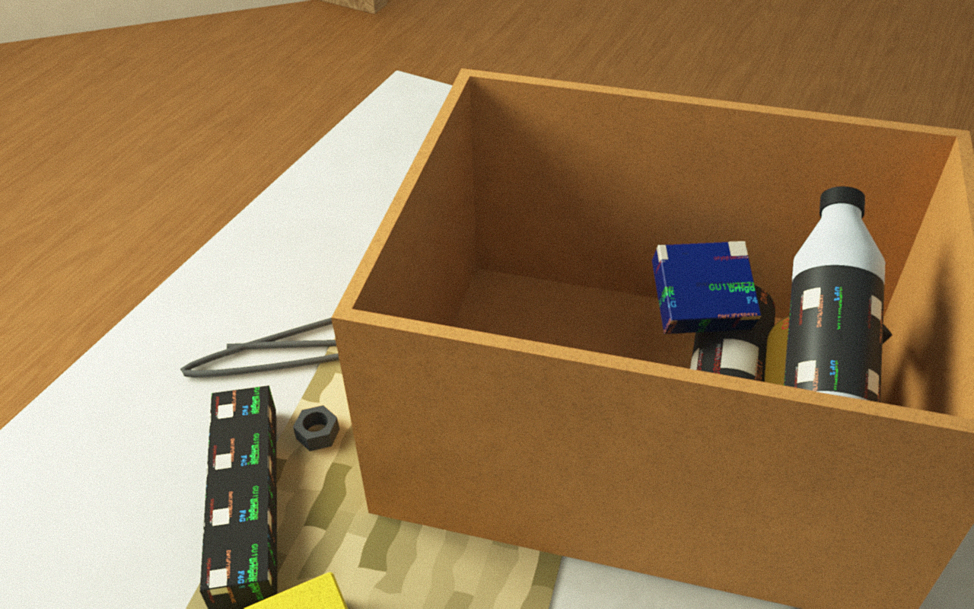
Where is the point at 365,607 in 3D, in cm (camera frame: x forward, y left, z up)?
(67.9, 8.8, -21.9)

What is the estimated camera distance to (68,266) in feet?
6.97

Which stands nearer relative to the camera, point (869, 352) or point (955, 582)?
point (869, 352)

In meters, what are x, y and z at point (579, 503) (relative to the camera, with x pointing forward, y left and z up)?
(0.652, -0.064, -0.139)

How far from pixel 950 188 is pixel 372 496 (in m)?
0.49

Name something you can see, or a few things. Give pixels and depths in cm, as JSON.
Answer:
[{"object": "bottle", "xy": [837, 304], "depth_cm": 60.1}]

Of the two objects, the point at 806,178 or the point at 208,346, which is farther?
the point at 208,346

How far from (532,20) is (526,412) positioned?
2.49 metres

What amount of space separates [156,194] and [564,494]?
1.91m

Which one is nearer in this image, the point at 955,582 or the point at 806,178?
the point at 955,582

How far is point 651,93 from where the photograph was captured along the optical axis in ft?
2.47

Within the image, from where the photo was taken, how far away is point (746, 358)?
753mm

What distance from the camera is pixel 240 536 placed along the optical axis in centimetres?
68.3

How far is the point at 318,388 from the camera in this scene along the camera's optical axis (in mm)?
827

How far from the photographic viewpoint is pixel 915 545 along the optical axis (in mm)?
590

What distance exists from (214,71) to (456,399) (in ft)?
7.75

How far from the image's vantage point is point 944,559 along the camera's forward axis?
23.34 inches

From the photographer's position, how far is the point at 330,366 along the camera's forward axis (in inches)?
33.26
